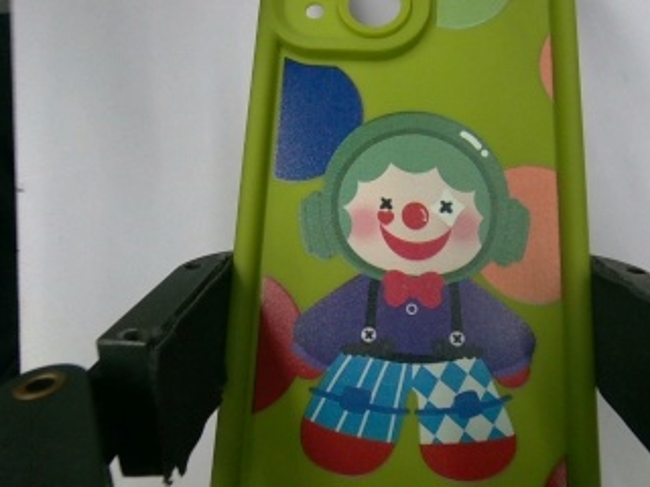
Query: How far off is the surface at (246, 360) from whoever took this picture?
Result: roughly 83 millimeters
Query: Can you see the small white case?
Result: no
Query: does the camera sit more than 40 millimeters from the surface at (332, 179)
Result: yes
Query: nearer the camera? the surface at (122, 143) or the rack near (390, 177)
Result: no rack visible
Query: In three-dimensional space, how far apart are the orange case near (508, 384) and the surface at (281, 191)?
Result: not visible
